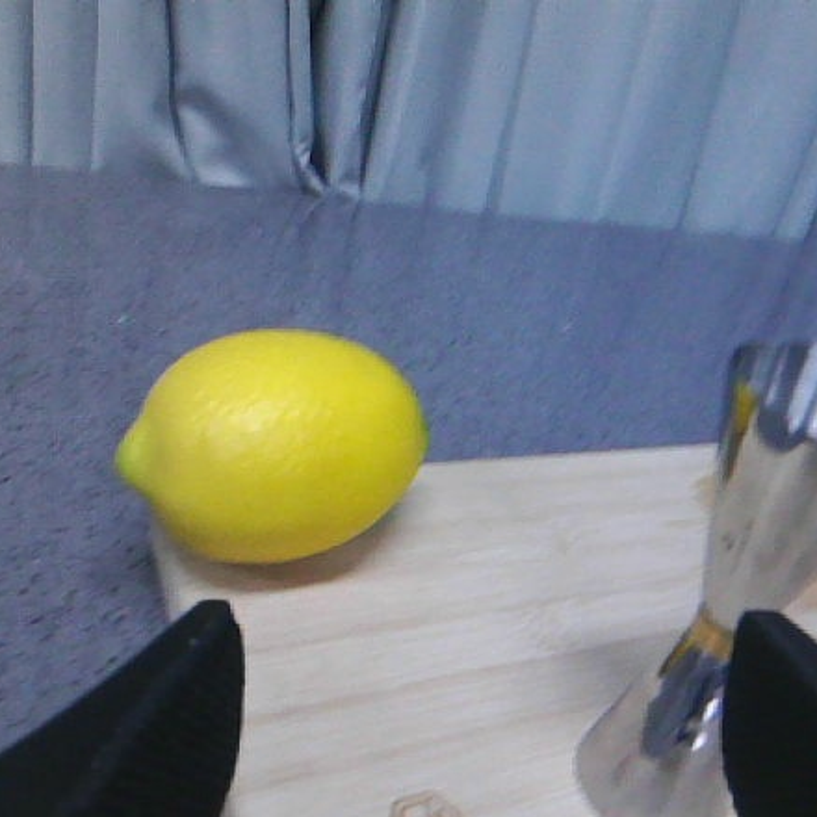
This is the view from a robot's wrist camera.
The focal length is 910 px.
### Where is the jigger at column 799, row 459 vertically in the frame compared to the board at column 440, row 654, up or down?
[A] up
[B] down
A

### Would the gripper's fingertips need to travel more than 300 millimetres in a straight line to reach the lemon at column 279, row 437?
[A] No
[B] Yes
A

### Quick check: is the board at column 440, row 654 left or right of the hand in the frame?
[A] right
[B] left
B

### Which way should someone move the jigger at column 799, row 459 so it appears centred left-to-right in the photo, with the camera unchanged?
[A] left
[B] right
A

